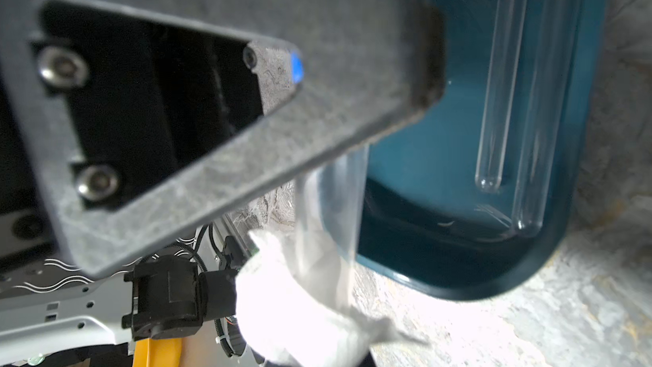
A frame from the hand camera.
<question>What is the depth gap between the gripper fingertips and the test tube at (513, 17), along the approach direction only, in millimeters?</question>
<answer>126</answer>
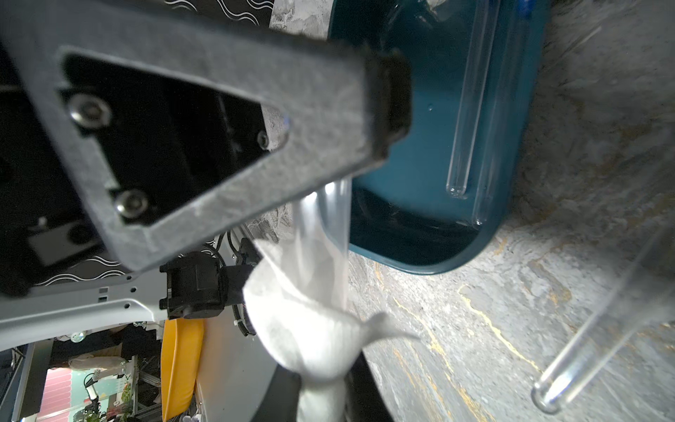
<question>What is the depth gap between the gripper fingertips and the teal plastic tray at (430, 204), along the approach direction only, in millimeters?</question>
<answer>123</answer>
